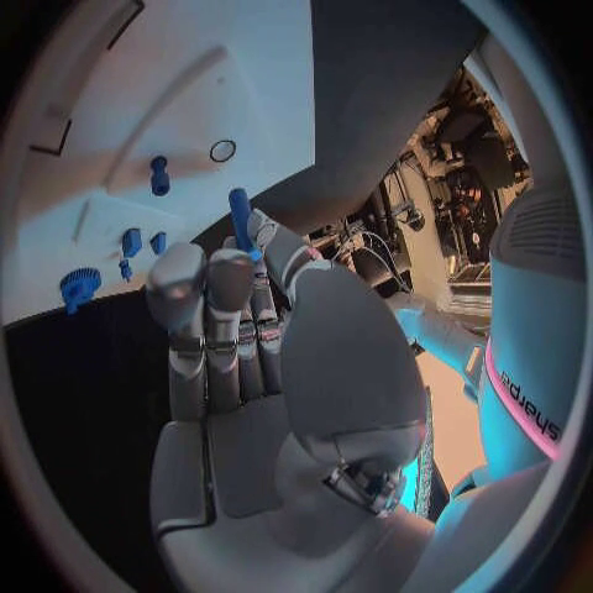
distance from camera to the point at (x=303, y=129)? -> 13.1 centimeters
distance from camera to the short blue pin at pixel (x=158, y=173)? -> 7.9 centimeters
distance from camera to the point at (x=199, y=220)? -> 19.1 centimeters
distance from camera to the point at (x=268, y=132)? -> 11.9 centimeters
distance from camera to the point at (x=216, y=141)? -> 9.9 centimeters
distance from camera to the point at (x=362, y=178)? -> 30.3 centimeters
